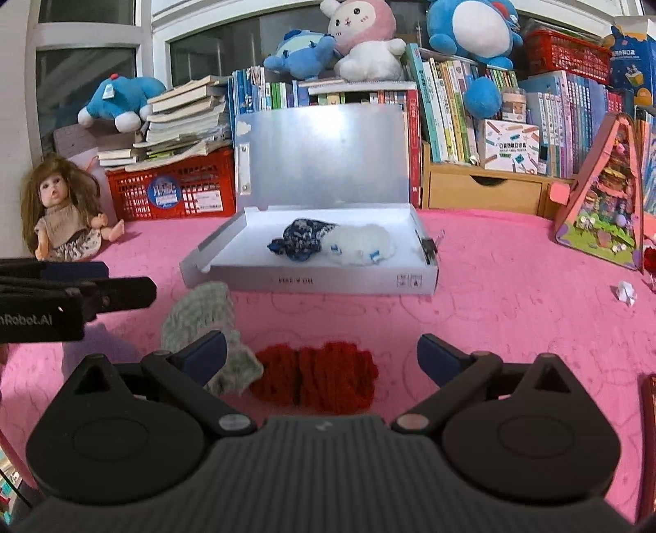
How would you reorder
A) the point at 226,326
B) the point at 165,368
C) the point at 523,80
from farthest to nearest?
1. the point at 523,80
2. the point at 226,326
3. the point at 165,368

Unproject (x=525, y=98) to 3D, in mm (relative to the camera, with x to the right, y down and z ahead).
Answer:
(388, -314, 433)

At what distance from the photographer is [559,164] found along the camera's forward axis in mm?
458

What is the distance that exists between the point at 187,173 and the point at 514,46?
2.600ft

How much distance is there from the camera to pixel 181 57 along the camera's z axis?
2.437 ft

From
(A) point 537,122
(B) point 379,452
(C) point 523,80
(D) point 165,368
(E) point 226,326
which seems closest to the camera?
(B) point 379,452

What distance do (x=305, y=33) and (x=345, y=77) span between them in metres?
0.170

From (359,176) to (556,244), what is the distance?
1.241 feet

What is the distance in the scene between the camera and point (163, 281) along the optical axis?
1.241 feet

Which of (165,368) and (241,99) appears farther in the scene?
(241,99)

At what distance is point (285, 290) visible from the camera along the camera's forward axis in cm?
33.6

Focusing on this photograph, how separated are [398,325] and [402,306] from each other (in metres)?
0.030

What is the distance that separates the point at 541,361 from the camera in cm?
7.2

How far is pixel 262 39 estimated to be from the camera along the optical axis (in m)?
0.716

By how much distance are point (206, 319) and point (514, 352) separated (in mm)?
264

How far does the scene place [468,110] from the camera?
0.491 meters

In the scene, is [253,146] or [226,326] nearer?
[226,326]

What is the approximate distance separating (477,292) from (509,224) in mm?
266

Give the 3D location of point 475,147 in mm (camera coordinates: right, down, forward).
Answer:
(307, -231, 538)

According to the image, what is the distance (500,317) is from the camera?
0.904 ft

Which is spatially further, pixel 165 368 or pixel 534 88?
pixel 534 88

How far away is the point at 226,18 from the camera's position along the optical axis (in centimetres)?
61.6

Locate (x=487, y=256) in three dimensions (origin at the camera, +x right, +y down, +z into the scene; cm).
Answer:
(23.1, -0.6, 39.1)
